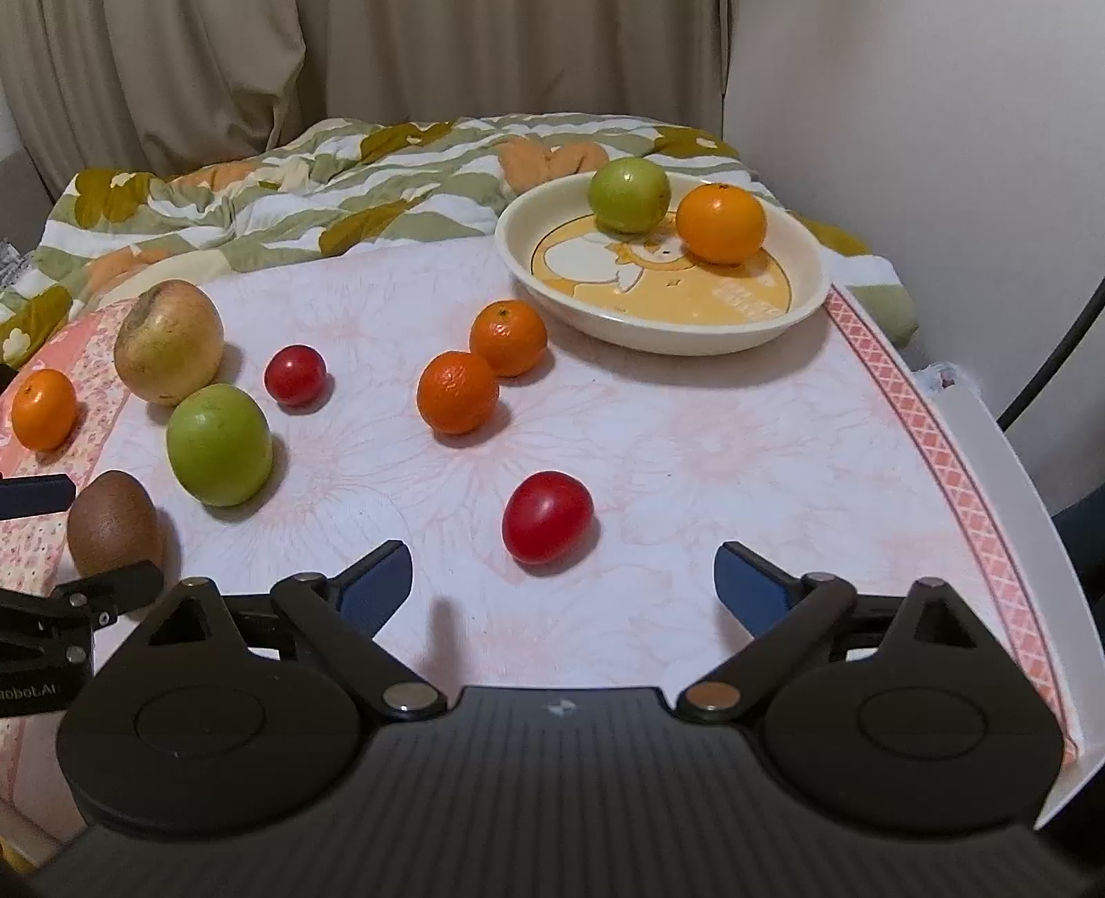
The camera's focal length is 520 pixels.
**How far from the camera would you say the cherry tomato located at (548, 517) is?
Options: 0.18 m | 1.81 m | 0.83 m | 0.38 m**
0.18 m

**Find the distance between the cherry tomato located at (548, 517) and the bowl located at (793, 320).
Options: 0.09 m | 0.15 m**
0.15 m

**What does the cherry tomato located at (548, 517) measure across?
Options: 0.01 m | 0.03 m | 0.02 m**
0.03 m

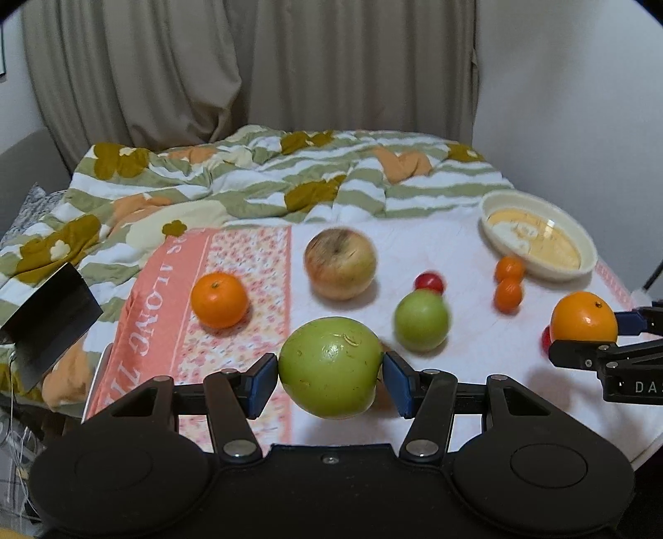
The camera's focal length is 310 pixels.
**How far from the camera would you say the large yellowish apple located at (340, 263) is?
Options: 0.28 m | 0.18 m**
0.28 m

**Find the distance between the large yellowish apple located at (340, 263) and the green apple located at (330, 367).
Options: 0.08 m | 0.16 m**
0.16 m

**What does the large yellowish apple located at (340, 263) measure across?
Options: 0.04 m | 0.02 m | 0.07 m | 0.01 m**
0.07 m

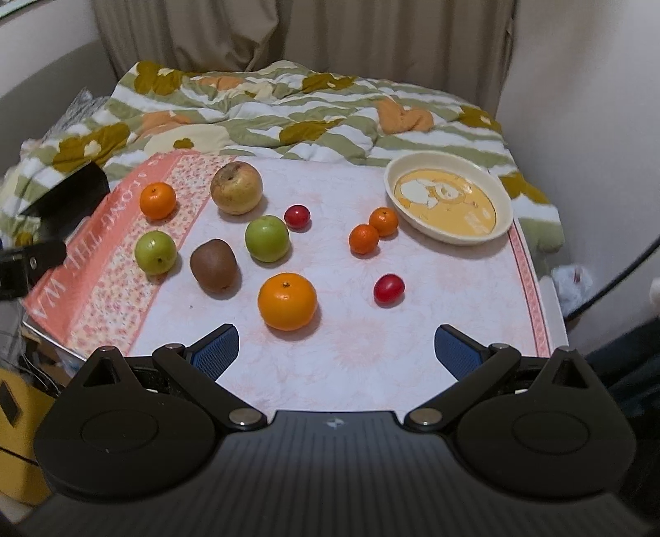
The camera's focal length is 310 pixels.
**How far from the camera would you say the pink cloth located at (371, 364) is?
Options: 0.47 m | 0.76 m | 0.29 m | 1.23 m**
0.29 m

**Find the distance between the fuzzy brown oval kiwi located at (213, 265) and the rumpled striped quilt located at (264, 111).
Options: 0.81 m | 0.50 m**
0.81 m

**What does the bigger orange located at (287, 301) measure across?
Options: 0.06 m | 0.10 m**
0.06 m

